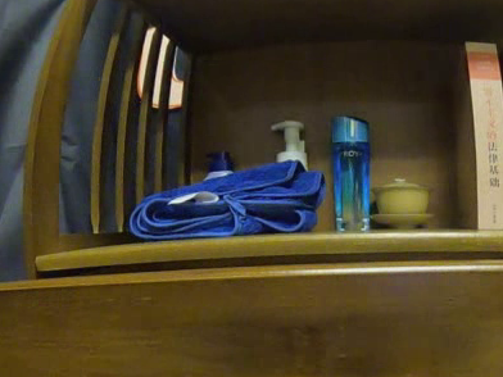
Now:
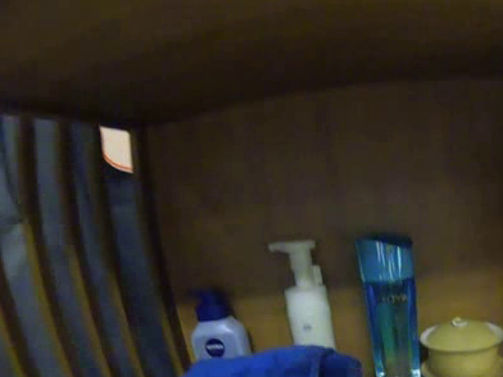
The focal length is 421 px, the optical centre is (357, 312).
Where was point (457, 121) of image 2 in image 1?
[409, 64]
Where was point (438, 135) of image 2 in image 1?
[395, 72]
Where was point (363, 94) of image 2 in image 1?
[348, 45]
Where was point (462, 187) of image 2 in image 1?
[409, 104]
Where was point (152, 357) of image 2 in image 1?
hidden
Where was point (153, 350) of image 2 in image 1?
hidden
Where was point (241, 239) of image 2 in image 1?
[252, 127]
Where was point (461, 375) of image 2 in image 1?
[399, 208]
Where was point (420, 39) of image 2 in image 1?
[384, 6]
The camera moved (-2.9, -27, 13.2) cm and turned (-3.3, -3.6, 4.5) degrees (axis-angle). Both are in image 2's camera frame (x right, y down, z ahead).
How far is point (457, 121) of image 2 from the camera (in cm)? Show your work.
Same point in image 1: (409, 64)
Lens distortion: too large to triangulate
Depth ≈ 41.9 cm
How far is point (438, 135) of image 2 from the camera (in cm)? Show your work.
Same point in image 1: (395, 72)
Lens distortion: too large to triangulate
Depth ≈ 42.6 cm
